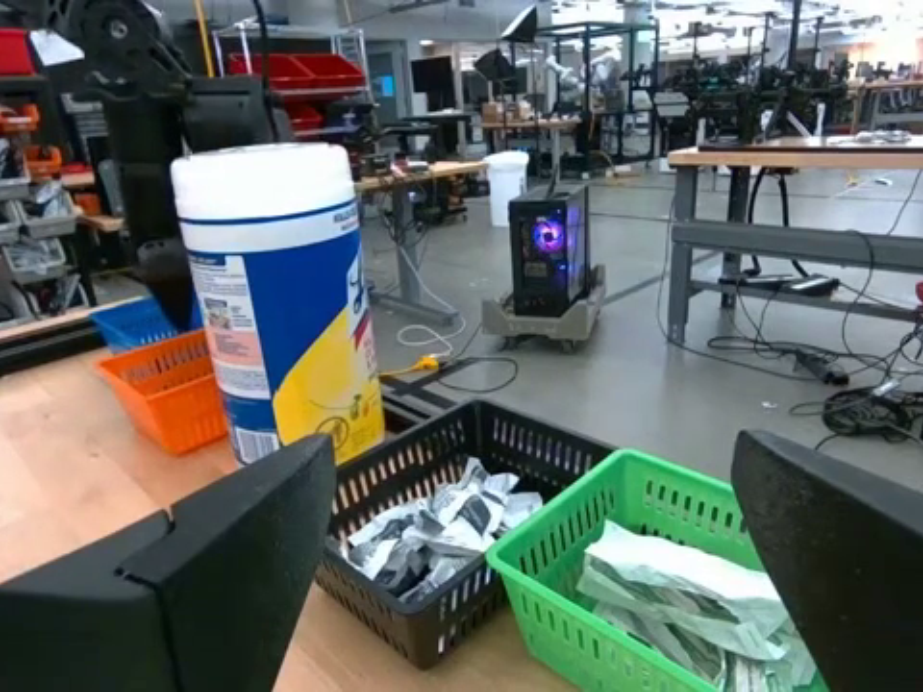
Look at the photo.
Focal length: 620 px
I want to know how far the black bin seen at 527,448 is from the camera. about 14.8 inches
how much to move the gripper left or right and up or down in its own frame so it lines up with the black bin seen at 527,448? 0.8 inches right and 5.3 inches down
